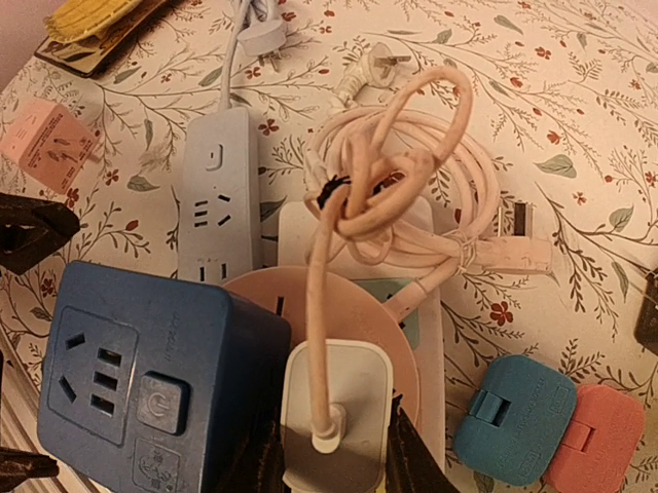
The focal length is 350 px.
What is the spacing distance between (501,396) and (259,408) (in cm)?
12.8

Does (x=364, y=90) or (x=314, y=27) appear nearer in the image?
(x=364, y=90)

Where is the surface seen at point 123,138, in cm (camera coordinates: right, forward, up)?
(-17.3, 24.9, 8.9)

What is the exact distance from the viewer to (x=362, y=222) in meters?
0.107

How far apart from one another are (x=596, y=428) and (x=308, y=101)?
0.921 feet

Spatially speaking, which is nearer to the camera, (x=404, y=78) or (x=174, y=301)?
(x=174, y=301)

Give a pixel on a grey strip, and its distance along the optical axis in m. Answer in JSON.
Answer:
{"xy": [218, 196], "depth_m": 0.188}

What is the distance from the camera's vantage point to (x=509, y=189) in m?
0.202

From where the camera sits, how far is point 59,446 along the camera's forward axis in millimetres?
64

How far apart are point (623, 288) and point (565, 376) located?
8.2cm

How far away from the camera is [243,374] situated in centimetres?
7.7

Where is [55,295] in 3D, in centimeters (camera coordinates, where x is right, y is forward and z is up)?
(-21.1, 21.0, -3.9)

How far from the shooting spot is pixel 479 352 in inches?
6.82

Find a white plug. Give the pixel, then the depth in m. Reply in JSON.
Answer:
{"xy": [334, 412], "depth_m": 0.076}

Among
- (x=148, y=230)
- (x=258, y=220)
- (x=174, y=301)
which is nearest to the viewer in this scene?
(x=174, y=301)

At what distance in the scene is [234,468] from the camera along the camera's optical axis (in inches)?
2.42

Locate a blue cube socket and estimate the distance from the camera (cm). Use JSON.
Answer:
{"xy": [145, 381], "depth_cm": 6.8}

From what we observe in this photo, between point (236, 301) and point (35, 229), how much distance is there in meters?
0.114

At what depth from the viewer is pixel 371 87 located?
0.778 ft

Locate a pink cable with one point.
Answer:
(401, 175)

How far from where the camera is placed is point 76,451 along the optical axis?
6.4 cm
